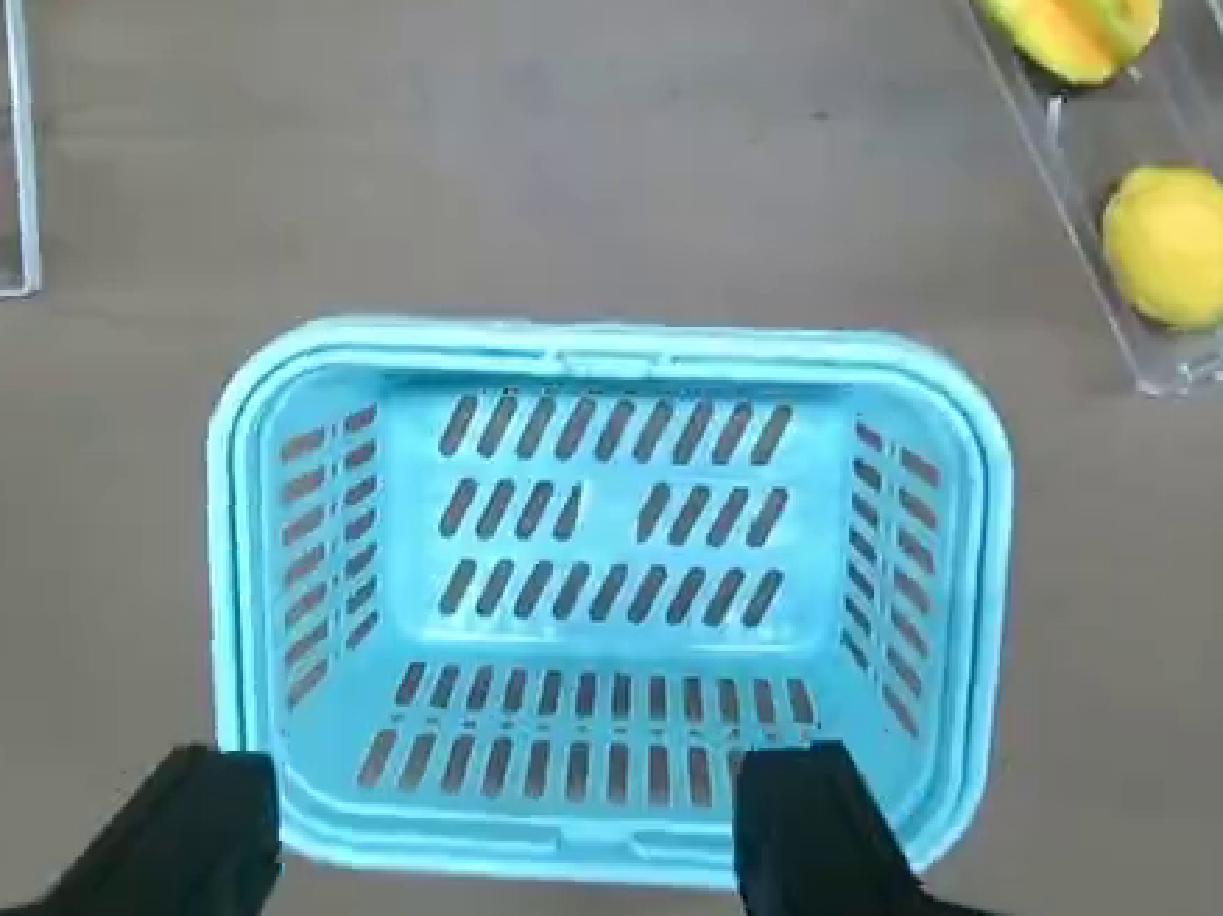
- In the real world, how wide is the blue basket?
A. 118 mm
B. 195 mm
C. 323 mm
- C. 323 mm
- Which sits in front relative to the camera, the round yellow fruit or the blue basket?
A. the round yellow fruit
B. the blue basket
- B. the blue basket
- I'm wondering how far the blue basket at (607, 350) is from the round yellow fruit at (1179, 247).
A. 138 mm
B. 300 mm
C. 652 mm
- B. 300 mm
